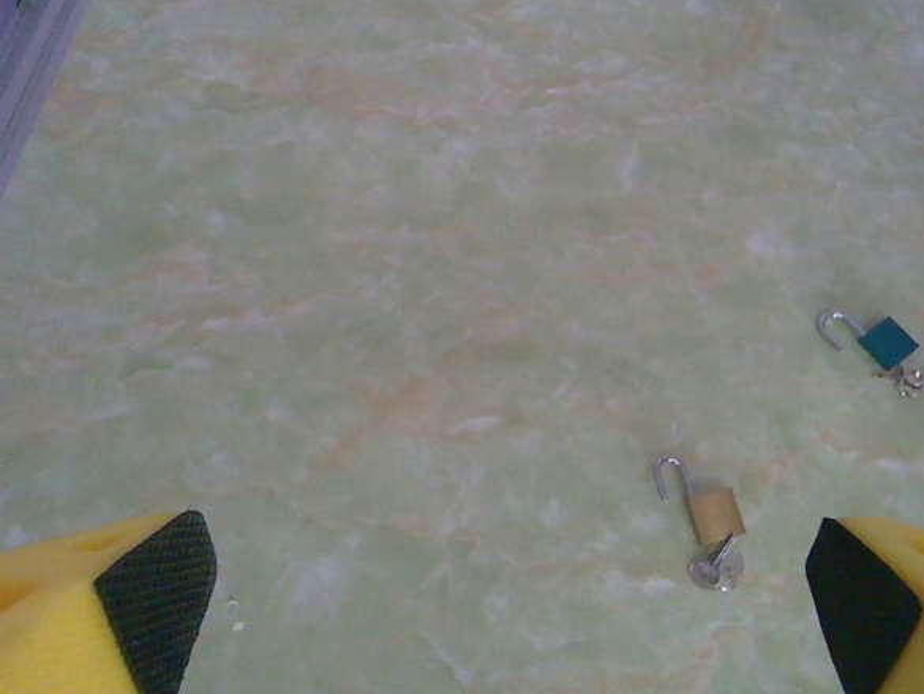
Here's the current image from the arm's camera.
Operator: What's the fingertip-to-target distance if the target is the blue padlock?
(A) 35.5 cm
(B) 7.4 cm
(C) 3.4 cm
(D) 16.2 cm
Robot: A
